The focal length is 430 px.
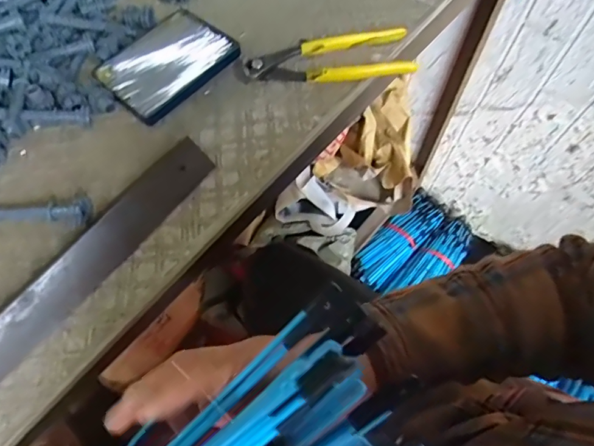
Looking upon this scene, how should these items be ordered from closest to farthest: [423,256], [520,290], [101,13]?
1. [520,290]
2. [101,13]
3. [423,256]

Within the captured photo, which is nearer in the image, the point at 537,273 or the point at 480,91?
the point at 537,273

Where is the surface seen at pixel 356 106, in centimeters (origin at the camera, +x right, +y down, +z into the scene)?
(5.9, -11.6, 43.8)

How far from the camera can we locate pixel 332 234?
95.8cm

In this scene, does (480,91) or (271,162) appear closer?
(271,162)

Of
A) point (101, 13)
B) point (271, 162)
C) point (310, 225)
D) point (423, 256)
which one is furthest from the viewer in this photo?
point (423, 256)

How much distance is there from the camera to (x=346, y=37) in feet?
1.427

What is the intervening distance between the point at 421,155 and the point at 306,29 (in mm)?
692

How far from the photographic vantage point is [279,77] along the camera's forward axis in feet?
1.391

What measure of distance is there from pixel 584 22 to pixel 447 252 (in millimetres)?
552

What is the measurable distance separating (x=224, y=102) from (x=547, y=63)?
0.580 metres

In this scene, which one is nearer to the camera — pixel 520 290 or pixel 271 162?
pixel 520 290

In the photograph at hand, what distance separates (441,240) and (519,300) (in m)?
0.814

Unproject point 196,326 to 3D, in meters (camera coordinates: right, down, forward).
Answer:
(-0.243, 0.250, 1.030)

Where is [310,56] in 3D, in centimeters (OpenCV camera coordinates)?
(1.3, -16.6, 43.1)

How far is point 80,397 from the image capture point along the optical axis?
1022 mm

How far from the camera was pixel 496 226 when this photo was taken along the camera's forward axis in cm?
110.6

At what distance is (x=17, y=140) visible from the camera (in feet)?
1.296

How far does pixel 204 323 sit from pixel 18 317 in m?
0.740

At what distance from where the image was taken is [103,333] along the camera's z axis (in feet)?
1.042

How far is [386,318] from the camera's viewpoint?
0.277m

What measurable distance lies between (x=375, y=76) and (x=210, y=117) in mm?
162

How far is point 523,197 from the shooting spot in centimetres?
98.0
